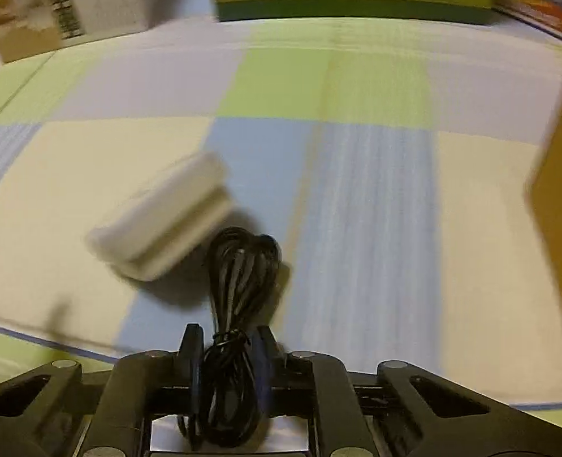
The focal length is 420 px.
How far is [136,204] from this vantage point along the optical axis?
159 mm

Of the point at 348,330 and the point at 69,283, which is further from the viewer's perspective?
the point at 69,283

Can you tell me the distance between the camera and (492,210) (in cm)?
21.5

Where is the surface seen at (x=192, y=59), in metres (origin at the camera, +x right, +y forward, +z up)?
(-0.071, 0.328, 0.142)

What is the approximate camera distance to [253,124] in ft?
0.877

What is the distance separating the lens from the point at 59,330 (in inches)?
7.20

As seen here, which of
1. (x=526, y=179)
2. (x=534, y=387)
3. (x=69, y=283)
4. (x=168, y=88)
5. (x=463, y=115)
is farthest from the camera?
(x=168, y=88)

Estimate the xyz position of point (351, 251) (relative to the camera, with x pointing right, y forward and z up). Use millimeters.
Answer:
(35, 205, -11)

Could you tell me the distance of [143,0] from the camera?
1.169 ft

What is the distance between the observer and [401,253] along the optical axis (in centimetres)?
20.2

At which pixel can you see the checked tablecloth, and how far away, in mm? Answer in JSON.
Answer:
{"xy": [341, 159], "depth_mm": 244}

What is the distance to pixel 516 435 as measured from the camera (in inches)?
2.35

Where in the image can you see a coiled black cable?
(237,295)

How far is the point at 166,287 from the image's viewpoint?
0.197 metres

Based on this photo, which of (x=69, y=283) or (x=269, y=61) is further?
(x=269, y=61)

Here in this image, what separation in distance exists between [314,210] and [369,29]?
0.218m

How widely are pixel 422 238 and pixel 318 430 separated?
0.158 metres

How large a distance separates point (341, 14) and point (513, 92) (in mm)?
172

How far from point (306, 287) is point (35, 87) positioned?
0.315m
